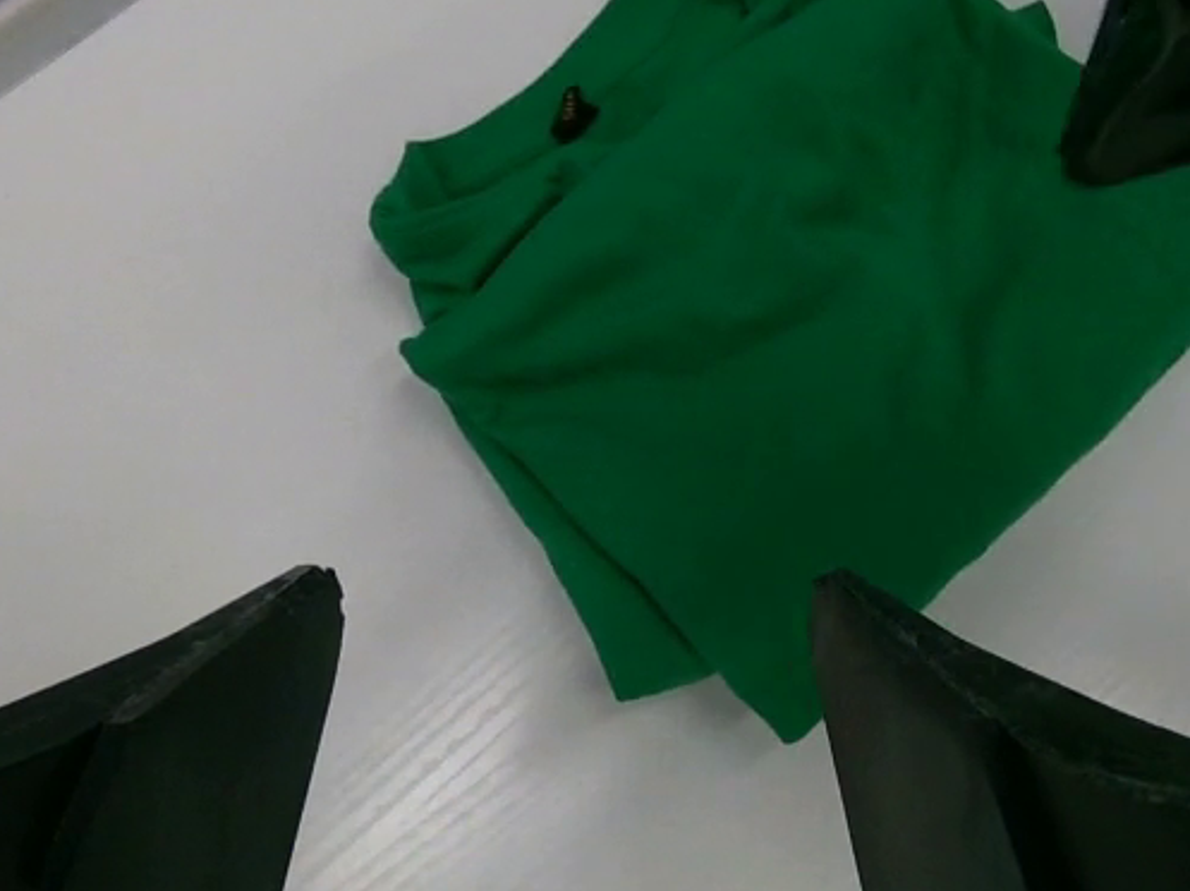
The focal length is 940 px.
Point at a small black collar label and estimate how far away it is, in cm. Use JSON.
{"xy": [571, 120], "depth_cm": 33.1}
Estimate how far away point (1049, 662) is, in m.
0.299
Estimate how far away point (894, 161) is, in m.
0.309
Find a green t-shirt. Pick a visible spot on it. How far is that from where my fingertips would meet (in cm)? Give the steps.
Where the fingertips would meet: pixel (571, 585), depth ≈ 14.9 cm
Green t-shirt: pixel (779, 324), depth ≈ 30.0 cm
Forward = object depth − fingertip depth = 30.0 − 14.9 = 15.1 cm
Right of the fingertips ≈ 6.1 cm
Down from the fingertips ≈ -6.7 cm
Total distance = √(forward² + right² + down²) = √(15.1² + 6.1² + (-6.7)²) = 17.6 cm
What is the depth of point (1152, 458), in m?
0.309
